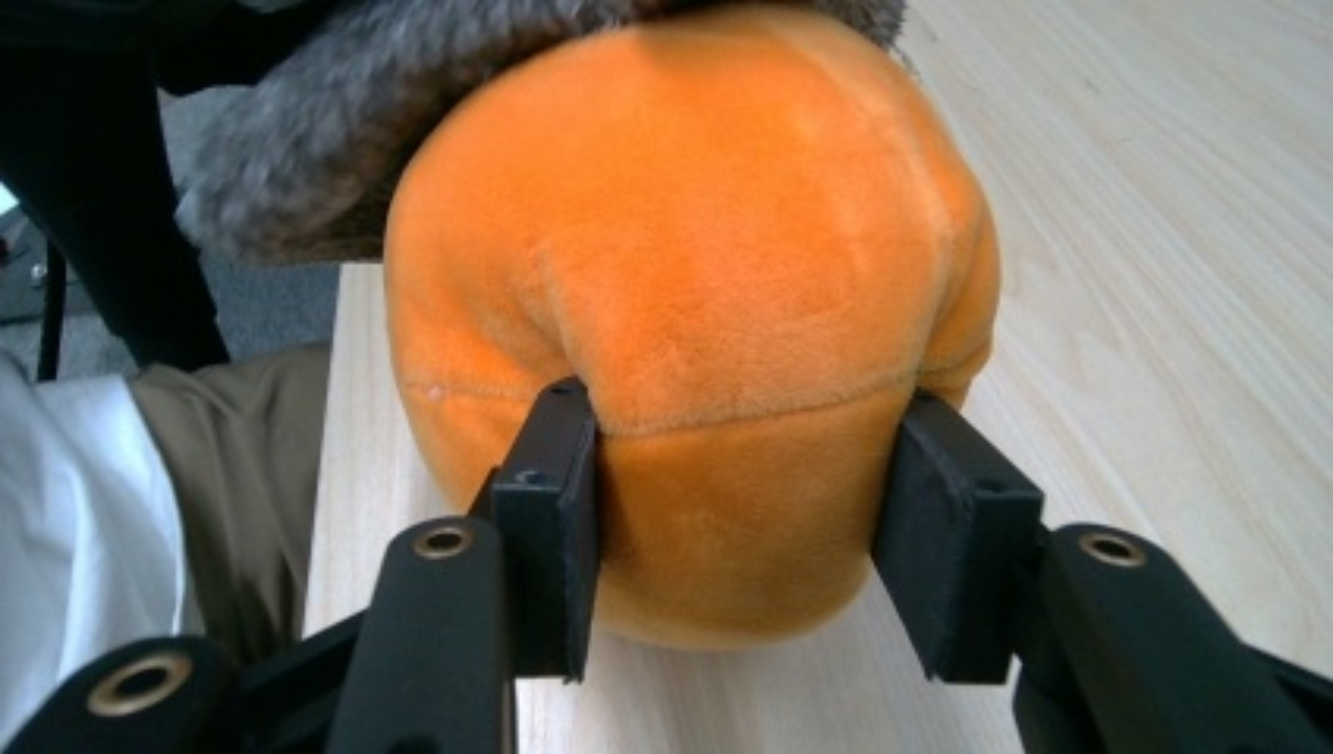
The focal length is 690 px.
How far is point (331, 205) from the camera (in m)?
0.13
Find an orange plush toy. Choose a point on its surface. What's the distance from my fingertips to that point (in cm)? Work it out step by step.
Where the fingertips would meet: pixel (720, 416), depth ~ 11.2 cm
Orange plush toy: pixel (693, 230), depth ~ 9.6 cm
Ahead = object depth - fingertip depth = 9.6 - 11.2 = -1.6 cm
Right of the fingertips ~ -0.5 cm
Down from the fingertips ~ -2.7 cm
Straight-line distance = sqrt(ahead**2 + right**2 + down**2) = sqrt((-1.6)**2 + (-0.5)**2 + (-2.7)**2) = 3.2 cm
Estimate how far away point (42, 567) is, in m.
0.24
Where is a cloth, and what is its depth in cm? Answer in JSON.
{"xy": [95, 585], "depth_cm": 23.6}
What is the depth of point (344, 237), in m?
0.14
